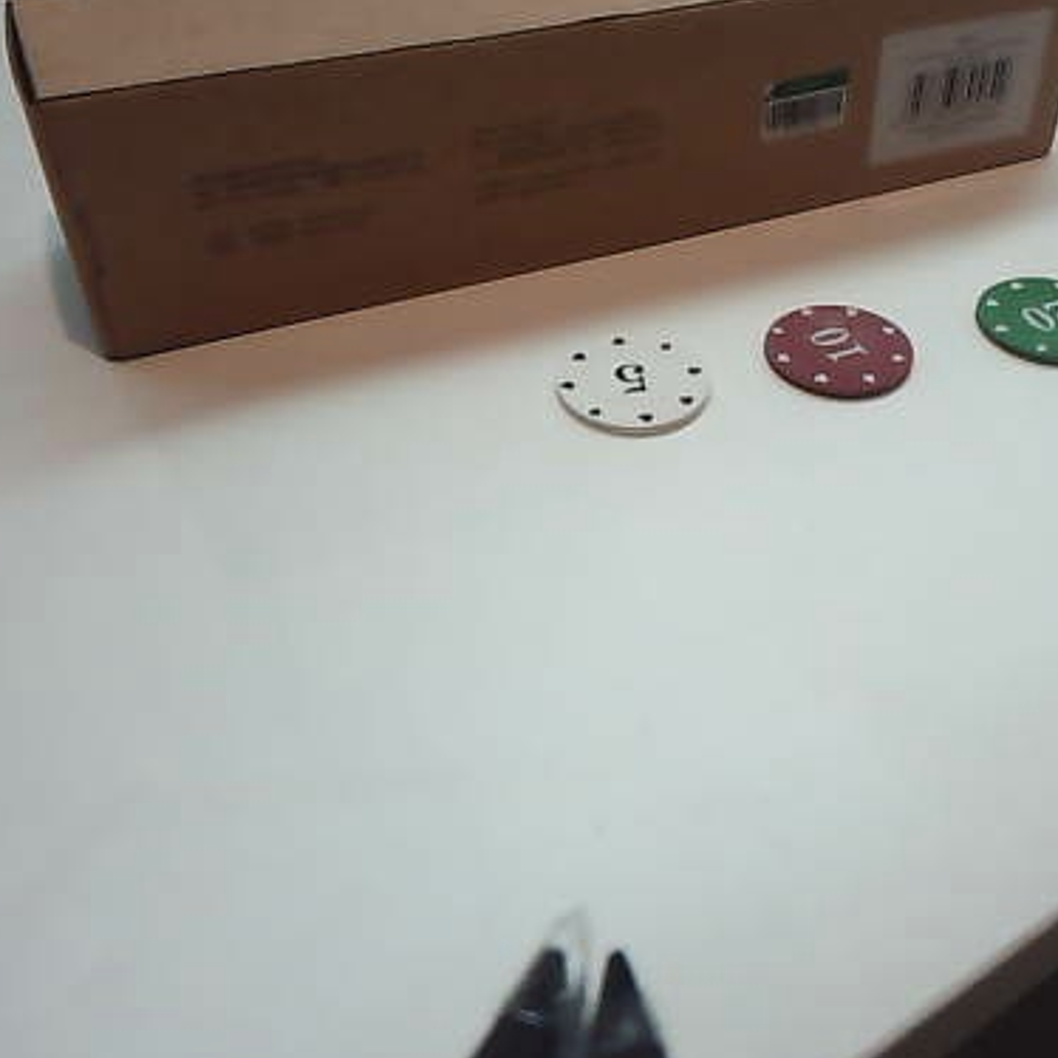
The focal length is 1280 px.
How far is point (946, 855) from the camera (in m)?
0.221
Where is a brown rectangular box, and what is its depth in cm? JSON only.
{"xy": [298, 140], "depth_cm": 30.2}
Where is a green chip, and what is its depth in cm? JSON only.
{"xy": [1039, 318], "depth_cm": 34.4}
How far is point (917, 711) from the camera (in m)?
0.244
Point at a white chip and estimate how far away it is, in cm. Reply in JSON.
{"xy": [626, 386], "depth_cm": 31.4}
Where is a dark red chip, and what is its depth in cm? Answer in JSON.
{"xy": [833, 352], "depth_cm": 32.7}
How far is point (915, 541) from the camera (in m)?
0.280
